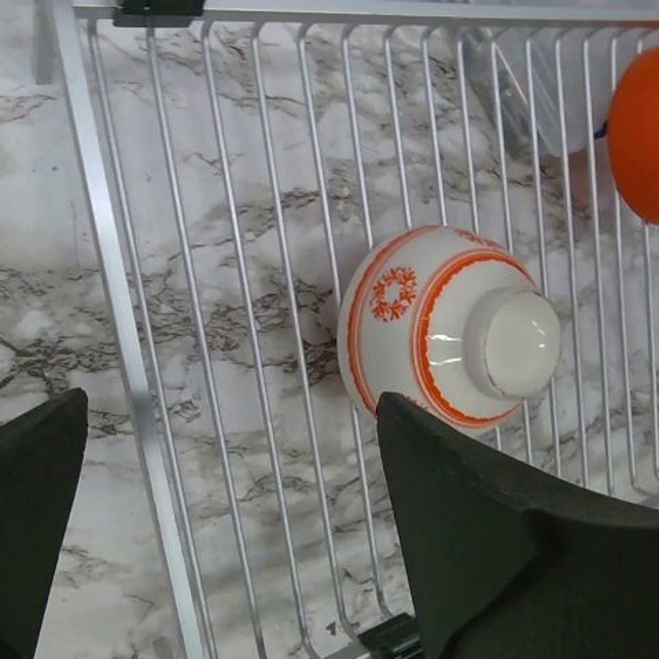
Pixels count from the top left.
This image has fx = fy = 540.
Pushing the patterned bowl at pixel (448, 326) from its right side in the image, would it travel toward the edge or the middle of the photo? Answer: the middle
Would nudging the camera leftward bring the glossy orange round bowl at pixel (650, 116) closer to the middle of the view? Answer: no
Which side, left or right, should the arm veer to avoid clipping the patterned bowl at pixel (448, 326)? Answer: left
